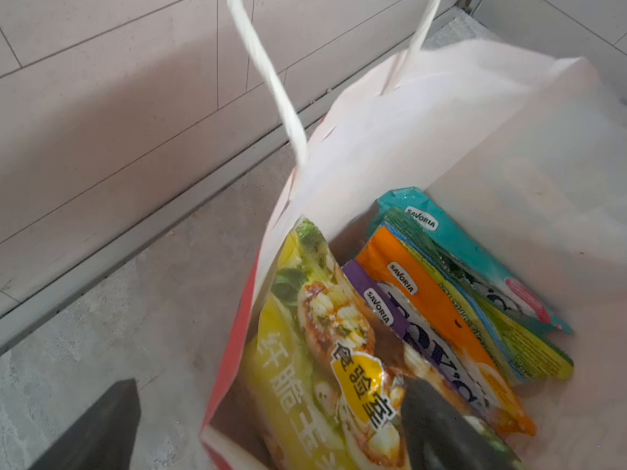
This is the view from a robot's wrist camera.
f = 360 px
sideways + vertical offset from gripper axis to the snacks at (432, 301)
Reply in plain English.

The in-plane displacement from the gripper axis to the snacks at (432, 301) amounts to 11.1 cm right and 9.8 cm down.

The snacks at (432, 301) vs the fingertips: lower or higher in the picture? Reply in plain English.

In the picture, the snacks at (432, 301) appears higher than the fingertips.

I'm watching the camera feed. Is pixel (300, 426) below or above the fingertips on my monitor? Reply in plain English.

In the picture, pixel (300, 426) is below the fingertips.

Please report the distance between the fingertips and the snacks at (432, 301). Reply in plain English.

From the end effector fingertips to the snacks at (432, 301) it is 19.7 cm.

